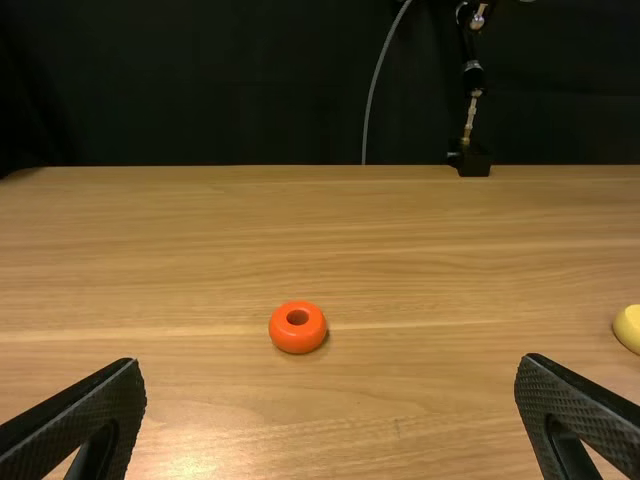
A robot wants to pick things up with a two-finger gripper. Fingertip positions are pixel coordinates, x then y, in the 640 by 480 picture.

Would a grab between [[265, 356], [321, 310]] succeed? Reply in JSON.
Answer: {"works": true}

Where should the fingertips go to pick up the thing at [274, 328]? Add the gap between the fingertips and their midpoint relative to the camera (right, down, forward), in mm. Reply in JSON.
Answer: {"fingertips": [[255, 335], [338, 332]], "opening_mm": 63, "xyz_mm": [-20, 73, 299]}

